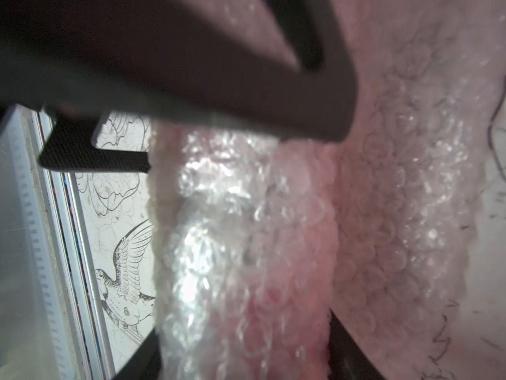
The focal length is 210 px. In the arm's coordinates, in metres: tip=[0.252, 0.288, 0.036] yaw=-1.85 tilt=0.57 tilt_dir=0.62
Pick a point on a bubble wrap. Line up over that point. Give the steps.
Bubble wrap: at (430, 85)
Where the gripper would land: (272, 276)
Error right in the picture ≈ 0.062 m
Error up in the picture ≈ 0.089 m
Picture right, in the arm's axes = (cos(yaw), sin(yaw)) = (cos(-1.85), sin(-1.85)) = (-0.276, -0.961)
Picture up, in the arm's axes = (-sin(yaw), cos(yaw)) = (0.961, -0.276)
Move = error right × picture right + error up × picture up = 0.062 × (-0.276, -0.961) + 0.089 × (0.961, -0.276) = (0.068, -0.084) m
New position = tip + move = (0.252, 0.288) + (0.068, -0.084) = (0.320, 0.204) m
Length of the move = √(0.068² + (-0.084)²) = 0.108 m
Lined up already (within 0.02 m)? 0.108 ≥ 0.02, so no
